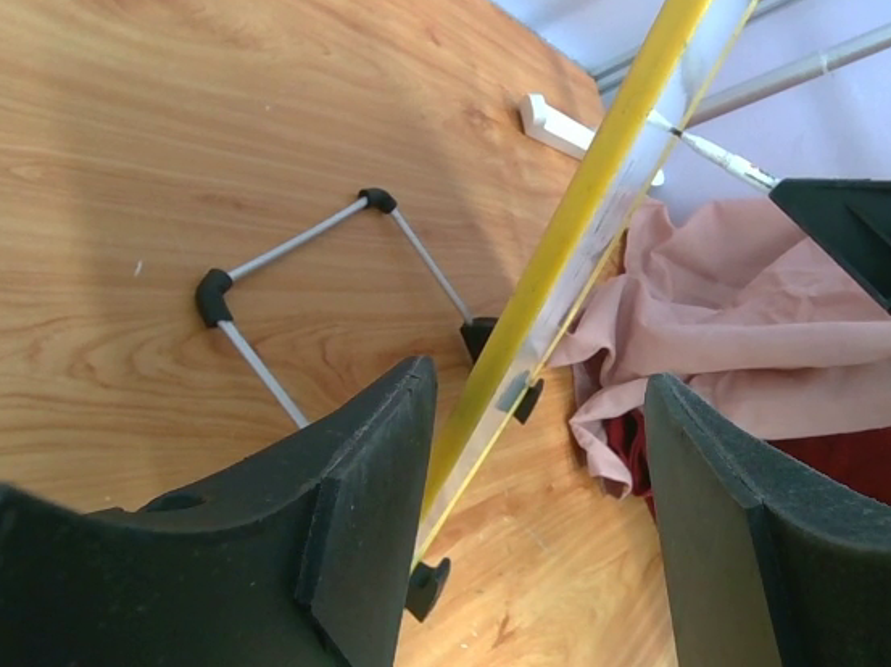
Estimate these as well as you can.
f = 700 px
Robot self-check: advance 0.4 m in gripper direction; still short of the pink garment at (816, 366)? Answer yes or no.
No
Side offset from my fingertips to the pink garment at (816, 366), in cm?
19.1 cm to the right, more or less.
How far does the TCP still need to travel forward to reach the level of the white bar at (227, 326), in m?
The white bar at (227, 326) is 0.088 m ahead.
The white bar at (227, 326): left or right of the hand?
Left, as far as I can tell.
